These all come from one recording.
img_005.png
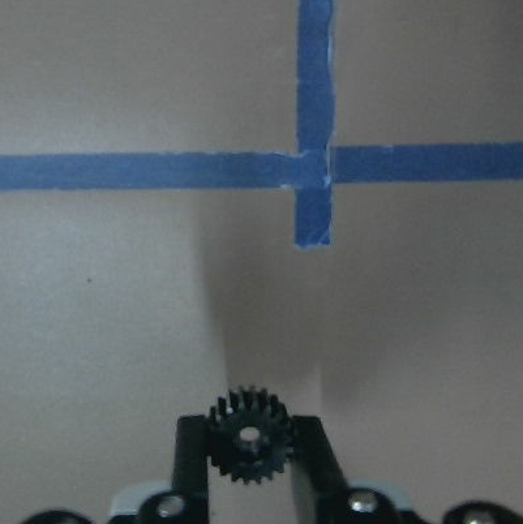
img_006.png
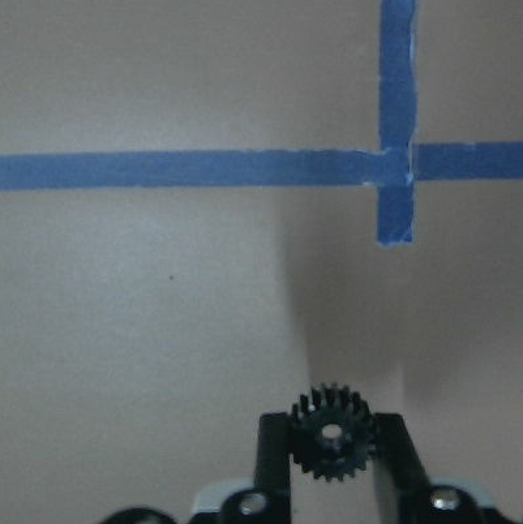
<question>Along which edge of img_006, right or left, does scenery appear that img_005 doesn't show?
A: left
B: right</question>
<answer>A</answer>
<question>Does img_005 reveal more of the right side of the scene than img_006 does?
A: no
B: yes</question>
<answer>B</answer>
